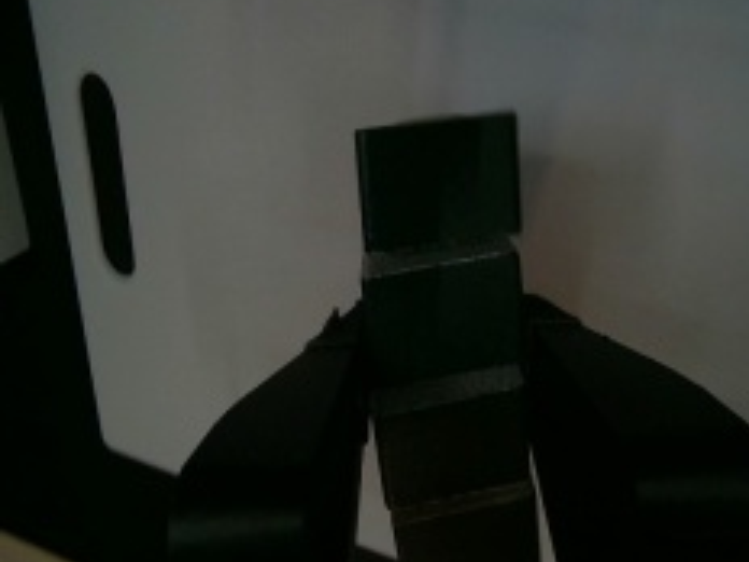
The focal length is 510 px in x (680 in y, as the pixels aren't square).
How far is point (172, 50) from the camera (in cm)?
23.0
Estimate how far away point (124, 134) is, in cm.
25.2
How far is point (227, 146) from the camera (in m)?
0.23
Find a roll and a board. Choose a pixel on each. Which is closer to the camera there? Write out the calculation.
Roll: pixel (447, 334), depth: about 11.4 cm
Board: pixel (644, 75), depth: about 17.7 cm
Comparison: 11.4 < 17.7
Closer to the camera: roll
